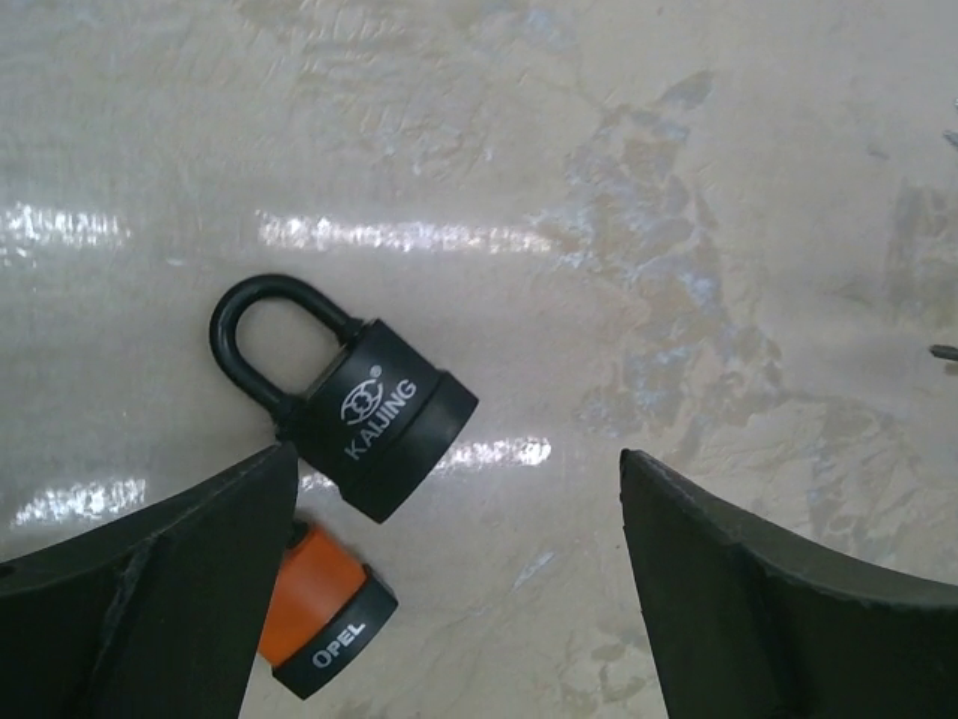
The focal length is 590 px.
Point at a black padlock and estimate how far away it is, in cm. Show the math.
Location: (380, 415)
Endpoints: (233, 288), (431, 466)
Apparent size = √((431 - 233)² + (466 - 288)²) = 266 px
Actual size ≈ 8.8 cm
Distance from the camera = focal length · actual size / apparent size = 590 · 8.8 / 266 = 19.5 cm
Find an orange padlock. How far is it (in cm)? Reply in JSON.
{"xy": [331, 605], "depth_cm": 19.9}
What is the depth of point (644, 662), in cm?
28.7
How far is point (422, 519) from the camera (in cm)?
23.3
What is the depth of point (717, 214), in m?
0.28
